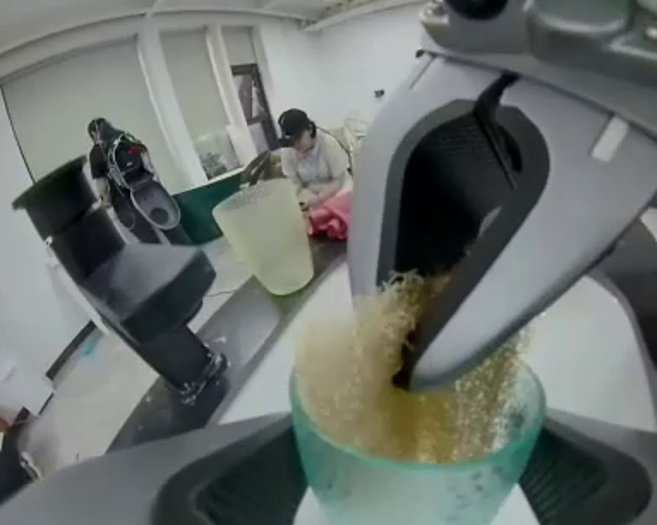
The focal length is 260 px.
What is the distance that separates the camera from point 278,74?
394.2cm

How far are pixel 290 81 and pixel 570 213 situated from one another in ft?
16.610

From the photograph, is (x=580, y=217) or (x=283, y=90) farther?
(x=283, y=90)

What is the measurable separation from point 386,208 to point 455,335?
0.054 m

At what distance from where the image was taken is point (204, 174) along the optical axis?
3314 mm

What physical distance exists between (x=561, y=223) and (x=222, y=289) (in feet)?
7.247

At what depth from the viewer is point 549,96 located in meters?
0.056

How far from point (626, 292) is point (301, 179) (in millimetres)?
1946

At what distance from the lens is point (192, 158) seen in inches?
123.74

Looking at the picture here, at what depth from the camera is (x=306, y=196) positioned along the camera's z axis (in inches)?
74.73

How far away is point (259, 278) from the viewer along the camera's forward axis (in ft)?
0.853

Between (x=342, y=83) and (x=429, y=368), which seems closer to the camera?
(x=429, y=368)

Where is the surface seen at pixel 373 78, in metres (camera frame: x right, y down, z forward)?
(0.580, -3.153, 3.951)

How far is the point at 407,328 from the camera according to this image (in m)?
0.086

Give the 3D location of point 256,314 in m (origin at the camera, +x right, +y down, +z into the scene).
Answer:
(-0.072, 0.050, 0.259)

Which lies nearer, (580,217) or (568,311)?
(580,217)

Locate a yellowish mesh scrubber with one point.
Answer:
(349, 366)

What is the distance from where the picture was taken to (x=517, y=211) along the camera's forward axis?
0.062 m
